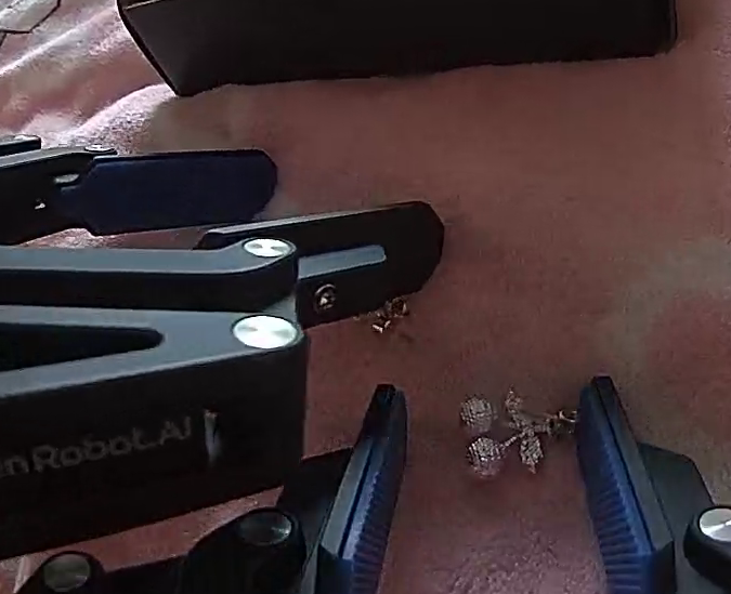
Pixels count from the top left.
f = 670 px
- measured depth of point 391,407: 4.4 in
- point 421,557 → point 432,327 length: 1.7 in
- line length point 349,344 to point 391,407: 1.0 in
